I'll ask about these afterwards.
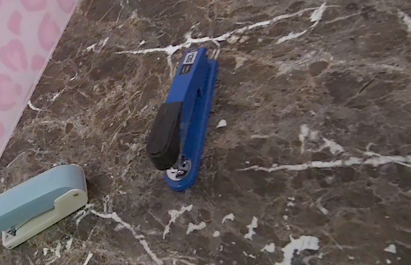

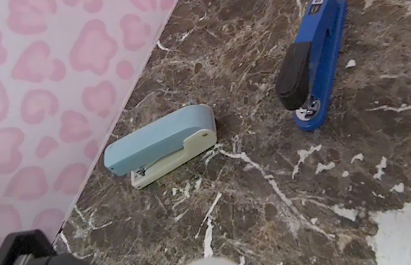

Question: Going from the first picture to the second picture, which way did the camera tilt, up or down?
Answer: Down

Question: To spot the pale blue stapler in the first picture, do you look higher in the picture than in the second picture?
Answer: No

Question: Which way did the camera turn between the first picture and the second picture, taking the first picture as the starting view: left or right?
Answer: Left

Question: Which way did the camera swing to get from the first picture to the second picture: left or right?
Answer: Left

